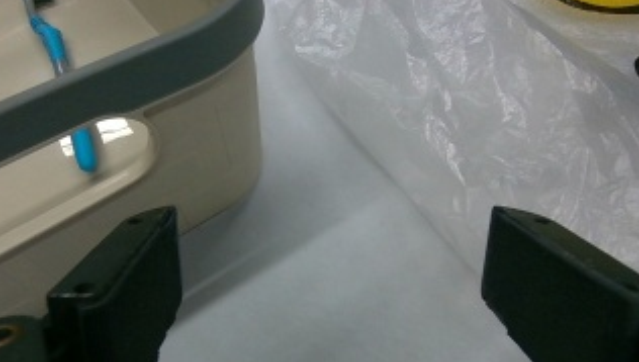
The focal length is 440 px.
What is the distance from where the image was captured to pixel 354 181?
0.193 m

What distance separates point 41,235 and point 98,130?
10.2 centimetres

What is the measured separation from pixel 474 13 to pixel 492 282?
20.8cm

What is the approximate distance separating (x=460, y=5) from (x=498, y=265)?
21.4 cm

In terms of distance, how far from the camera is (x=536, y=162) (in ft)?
0.645

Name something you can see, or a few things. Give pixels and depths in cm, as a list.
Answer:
- toothbrush [51, 41]: 23.6 cm
- bag [518, 89]: 22.3 cm

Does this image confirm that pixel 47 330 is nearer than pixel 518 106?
Yes

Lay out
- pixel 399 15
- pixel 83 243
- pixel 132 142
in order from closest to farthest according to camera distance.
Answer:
pixel 83 243, pixel 132 142, pixel 399 15

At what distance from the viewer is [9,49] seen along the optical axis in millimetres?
251

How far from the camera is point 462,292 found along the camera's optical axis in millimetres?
161

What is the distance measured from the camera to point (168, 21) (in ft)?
0.747

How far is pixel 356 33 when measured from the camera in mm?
253

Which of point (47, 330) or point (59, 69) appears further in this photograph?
point (59, 69)

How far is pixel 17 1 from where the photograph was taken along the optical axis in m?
0.282

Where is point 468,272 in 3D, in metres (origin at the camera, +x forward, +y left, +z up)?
(0.166, -0.056, -0.034)

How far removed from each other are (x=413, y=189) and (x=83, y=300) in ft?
0.490

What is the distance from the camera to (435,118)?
8.40 inches

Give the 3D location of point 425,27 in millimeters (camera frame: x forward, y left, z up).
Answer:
(253, -59, 86)
